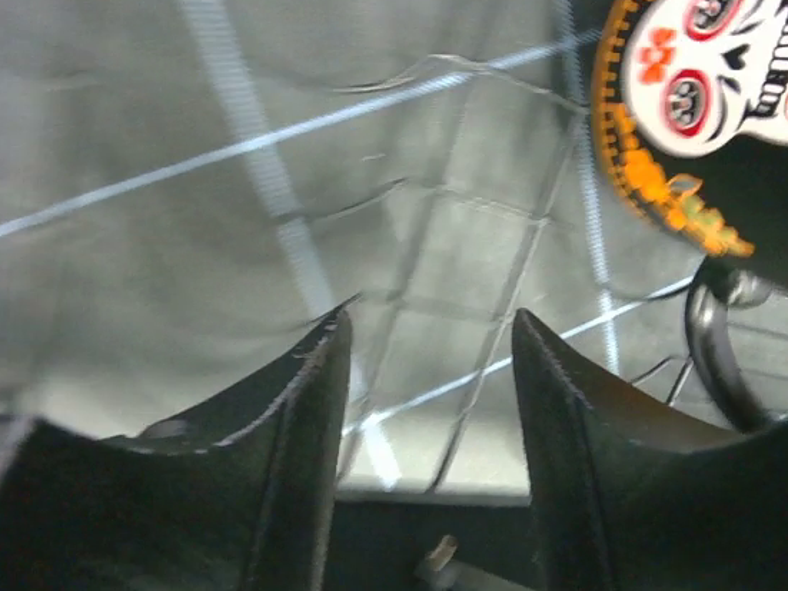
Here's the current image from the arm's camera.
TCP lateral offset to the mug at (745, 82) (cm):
right 7
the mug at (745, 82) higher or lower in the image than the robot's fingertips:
higher
